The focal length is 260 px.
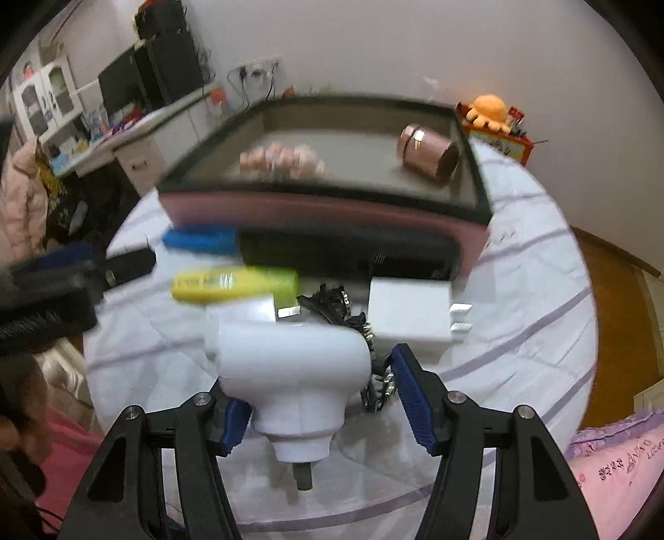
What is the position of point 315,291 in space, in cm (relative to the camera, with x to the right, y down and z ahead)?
(-0.8, 0.4, 17.3)

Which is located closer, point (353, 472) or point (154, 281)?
point (353, 472)

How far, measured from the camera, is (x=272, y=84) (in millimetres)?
922

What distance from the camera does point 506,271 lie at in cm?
16.6

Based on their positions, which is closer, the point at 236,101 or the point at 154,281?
the point at 154,281

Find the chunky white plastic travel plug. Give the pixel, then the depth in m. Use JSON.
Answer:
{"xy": [291, 374], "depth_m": 0.078}

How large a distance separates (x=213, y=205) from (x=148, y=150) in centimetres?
96.6

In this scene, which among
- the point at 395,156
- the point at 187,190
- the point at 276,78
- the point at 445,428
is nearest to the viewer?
the point at 445,428

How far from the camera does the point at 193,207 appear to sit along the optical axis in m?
0.199

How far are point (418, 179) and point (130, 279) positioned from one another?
25.7 cm

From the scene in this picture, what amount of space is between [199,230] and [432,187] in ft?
0.741

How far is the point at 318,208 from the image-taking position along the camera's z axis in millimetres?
164

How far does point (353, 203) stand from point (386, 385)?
0.356 feet

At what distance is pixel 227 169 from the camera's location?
0.933ft

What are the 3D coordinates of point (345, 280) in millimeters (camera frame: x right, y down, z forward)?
(12, -3, 173)

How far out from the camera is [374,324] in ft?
0.440

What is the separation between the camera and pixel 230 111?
0.966 metres

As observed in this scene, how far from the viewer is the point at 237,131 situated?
0.930 ft
